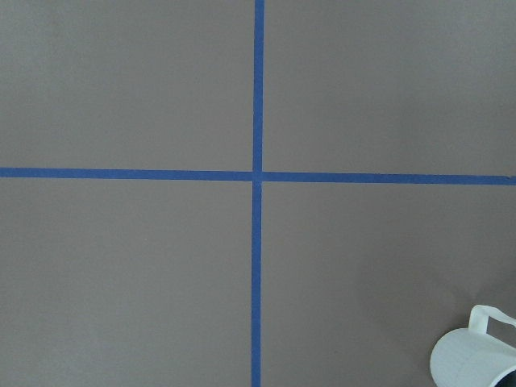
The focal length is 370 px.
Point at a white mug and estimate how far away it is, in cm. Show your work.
Position in the image: (468, 358)
Edges: (435, 345), (509, 345)
Apparent span = 509 - 435 = 74 px
True span ≈ 6.9 cm
Depth = focal length * true span / apparent span = 370 * 6.9 / 74 = 34.5 cm
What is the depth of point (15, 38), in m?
0.389
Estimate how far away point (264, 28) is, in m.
0.392
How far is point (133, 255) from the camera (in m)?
0.389
